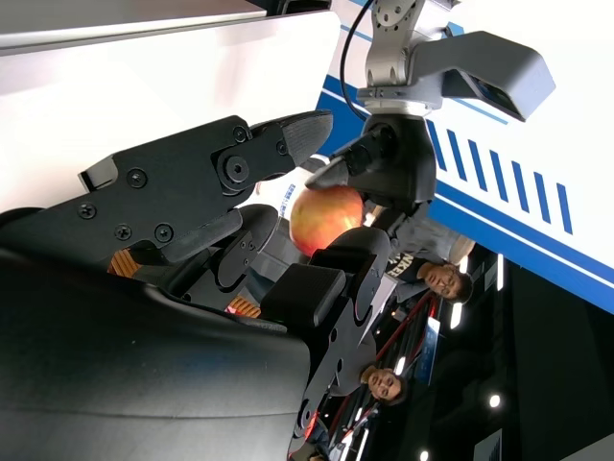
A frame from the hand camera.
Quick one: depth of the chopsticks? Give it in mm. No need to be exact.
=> not in frame
